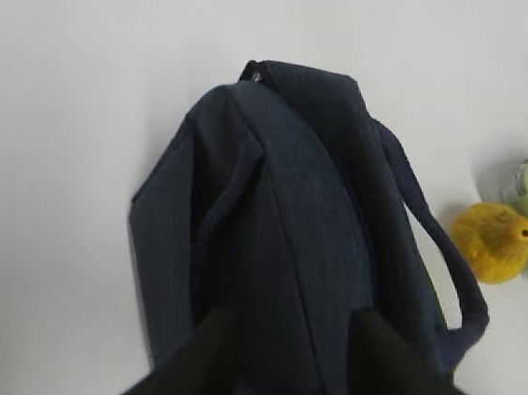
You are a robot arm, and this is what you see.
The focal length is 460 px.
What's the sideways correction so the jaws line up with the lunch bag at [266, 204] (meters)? left 0.013 meters
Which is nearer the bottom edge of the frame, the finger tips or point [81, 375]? point [81, 375]
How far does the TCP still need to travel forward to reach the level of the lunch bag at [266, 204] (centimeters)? 10.9 centimeters
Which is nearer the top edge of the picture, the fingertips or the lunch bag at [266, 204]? the lunch bag at [266, 204]
